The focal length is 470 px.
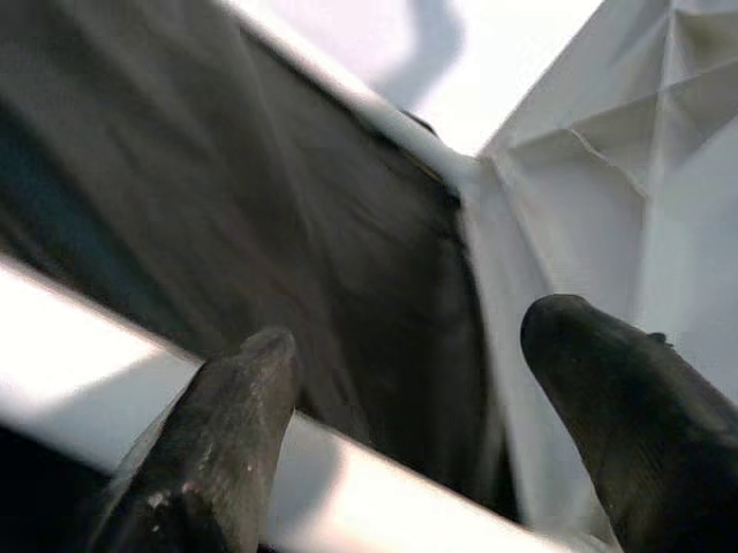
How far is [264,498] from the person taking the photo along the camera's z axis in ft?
0.249

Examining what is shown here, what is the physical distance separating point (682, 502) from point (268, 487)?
60 mm

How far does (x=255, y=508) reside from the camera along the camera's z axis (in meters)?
0.071

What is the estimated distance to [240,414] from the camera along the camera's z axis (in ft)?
0.221

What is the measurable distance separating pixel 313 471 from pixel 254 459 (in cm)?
5.4

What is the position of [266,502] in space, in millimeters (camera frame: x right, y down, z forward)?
(-18, 38, 78)

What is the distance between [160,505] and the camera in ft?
0.177

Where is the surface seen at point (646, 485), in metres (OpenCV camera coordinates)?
(0.037, 0.028, 0.063)

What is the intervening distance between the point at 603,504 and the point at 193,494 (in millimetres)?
62

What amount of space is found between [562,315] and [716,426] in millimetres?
36

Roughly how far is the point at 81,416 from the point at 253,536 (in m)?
0.055

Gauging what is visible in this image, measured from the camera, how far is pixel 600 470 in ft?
0.244

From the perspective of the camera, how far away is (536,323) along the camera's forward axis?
10.1cm

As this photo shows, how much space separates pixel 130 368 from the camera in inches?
4.49

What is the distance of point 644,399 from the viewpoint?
6.6 cm

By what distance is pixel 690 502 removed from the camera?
0.184 feet

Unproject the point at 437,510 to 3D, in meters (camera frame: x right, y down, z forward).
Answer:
(0.018, 0.067, 0.134)

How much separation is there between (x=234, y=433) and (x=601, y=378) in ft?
0.189
